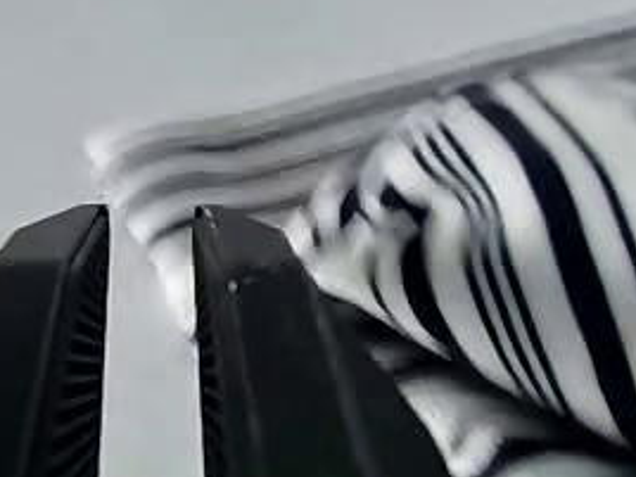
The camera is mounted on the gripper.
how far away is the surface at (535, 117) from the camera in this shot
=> 12.7 centimetres.
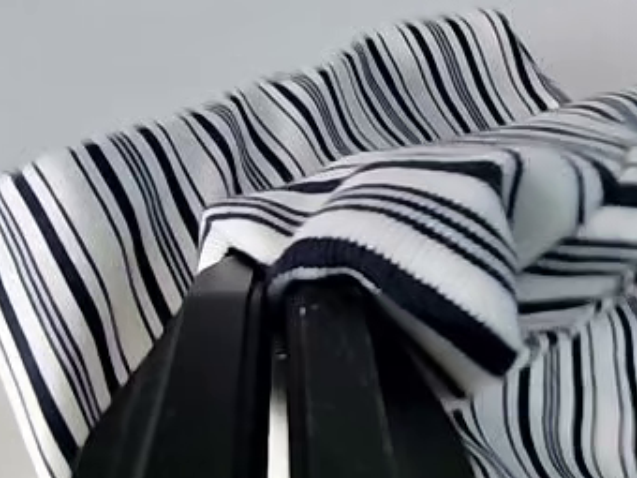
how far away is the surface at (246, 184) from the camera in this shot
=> 17.2 centimetres.
